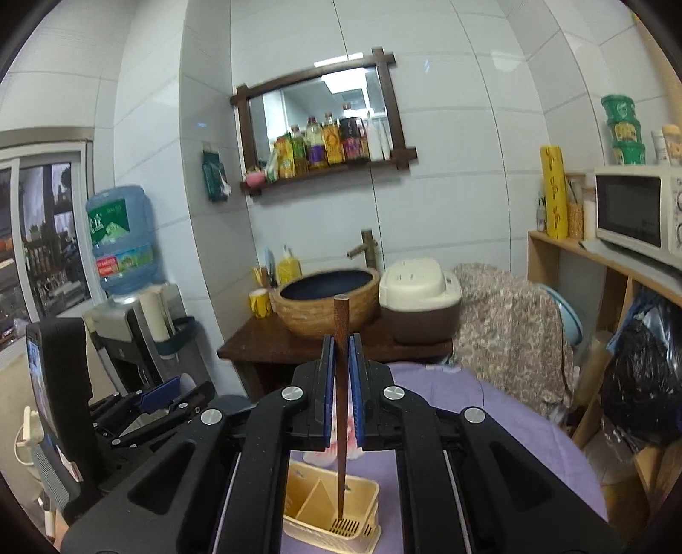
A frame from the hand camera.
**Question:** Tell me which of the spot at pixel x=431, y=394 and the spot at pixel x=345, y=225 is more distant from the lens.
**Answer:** the spot at pixel x=345, y=225

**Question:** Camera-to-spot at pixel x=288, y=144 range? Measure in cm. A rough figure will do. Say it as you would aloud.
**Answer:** ninety-six centimetres

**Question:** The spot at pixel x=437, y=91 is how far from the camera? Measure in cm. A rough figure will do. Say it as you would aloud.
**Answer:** eighty-six centimetres

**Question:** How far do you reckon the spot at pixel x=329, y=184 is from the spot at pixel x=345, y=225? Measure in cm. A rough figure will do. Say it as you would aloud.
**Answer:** nineteen centimetres

